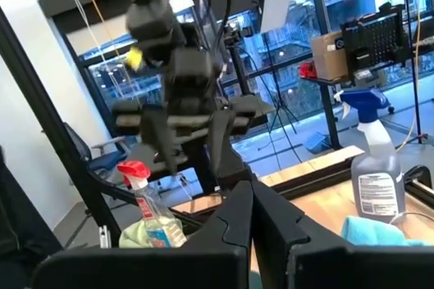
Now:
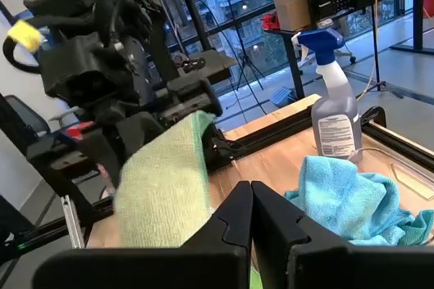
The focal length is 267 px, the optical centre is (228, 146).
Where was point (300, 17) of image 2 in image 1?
[338, 67]
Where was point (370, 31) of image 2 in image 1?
[410, 82]
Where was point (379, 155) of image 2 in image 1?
[426, 220]
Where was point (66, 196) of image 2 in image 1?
[103, 227]
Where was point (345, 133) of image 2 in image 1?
[387, 192]
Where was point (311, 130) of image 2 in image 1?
[349, 184]
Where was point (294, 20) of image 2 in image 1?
[332, 70]
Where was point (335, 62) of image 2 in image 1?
[378, 120]
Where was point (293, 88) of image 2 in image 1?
[327, 135]
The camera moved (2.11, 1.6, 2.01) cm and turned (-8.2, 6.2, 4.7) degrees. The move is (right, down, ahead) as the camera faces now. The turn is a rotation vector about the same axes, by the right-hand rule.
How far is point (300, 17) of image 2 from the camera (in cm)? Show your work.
Match in image 1: (338, 67)
Lens distortion: small
Corrected for the turn = (338, 67) rotated by (8.2, -6.2, -4.7) degrees = (302, 19)
Parallax in x = 302 - 300 = 2 px, too small to triangulate
Estimated depth ≈ 219.7 cm
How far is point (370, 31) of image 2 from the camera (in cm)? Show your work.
Match in image 1: (410, 82)
Lens distortion: small
Corrected for the turn = (410, 82) rotated by (8.2, -6.2, -4.7) degrees = (371, 32)
Parallax in x = 371 - 370 = 1 px, too small to triangulate
Estimated depth ≈ 358.3 cm
